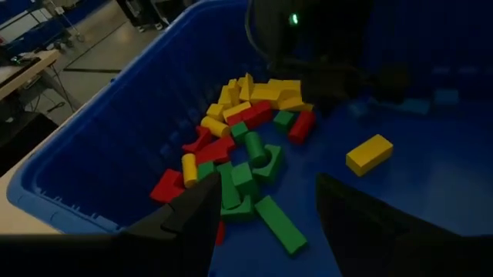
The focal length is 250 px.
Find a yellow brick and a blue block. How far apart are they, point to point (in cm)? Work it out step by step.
Yellow brick: pixel (367, 156), depth ≈ 37.4 cm
Blue block: pixel (445, 95), depth ≈ 39.2 cm
Gap across the image ≈ 16.5 cm
Depth gap = 39.2 - 37.4 = 1.8 cm
Distance = sqrt(gap across the image^2 + depth gap^2) = sqrt(16.5^2 + 1.8^2) = 16.6 cm
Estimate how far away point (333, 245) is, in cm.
8.8
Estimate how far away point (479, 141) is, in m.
0.361
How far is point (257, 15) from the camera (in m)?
0.263
